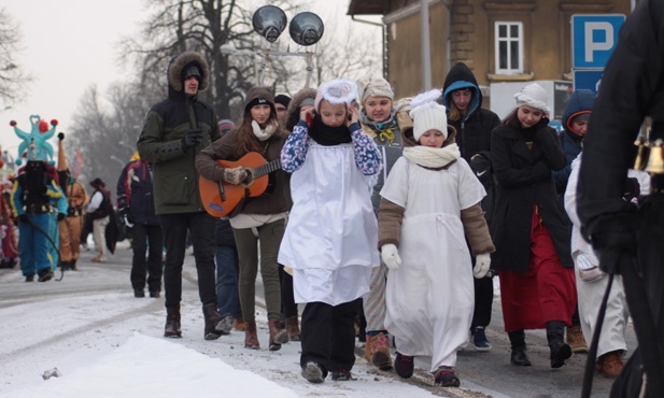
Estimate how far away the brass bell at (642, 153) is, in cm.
397.9
